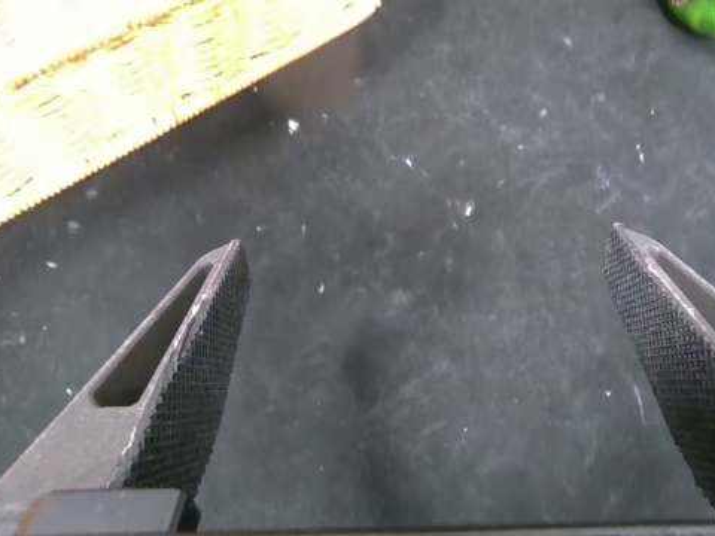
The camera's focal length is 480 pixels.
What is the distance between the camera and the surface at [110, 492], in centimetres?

6.3

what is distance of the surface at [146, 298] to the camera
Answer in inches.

7.8

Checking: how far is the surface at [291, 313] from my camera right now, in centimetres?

20.3

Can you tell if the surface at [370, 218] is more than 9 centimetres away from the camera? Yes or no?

yes

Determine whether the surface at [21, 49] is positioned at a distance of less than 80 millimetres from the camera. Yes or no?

no

